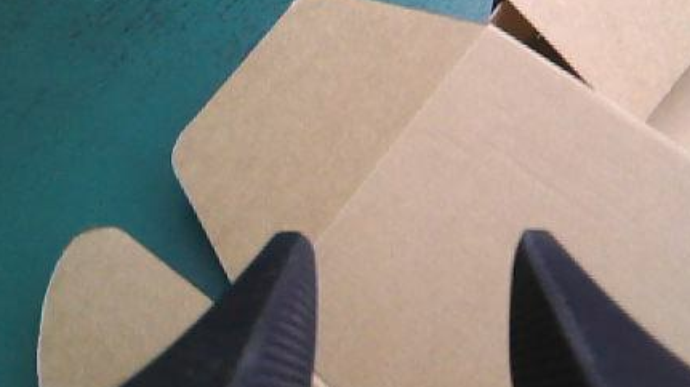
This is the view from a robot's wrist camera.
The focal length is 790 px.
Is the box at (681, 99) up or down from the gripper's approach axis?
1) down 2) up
1)
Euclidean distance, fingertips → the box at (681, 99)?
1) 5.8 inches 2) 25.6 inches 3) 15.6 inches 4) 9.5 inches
3)
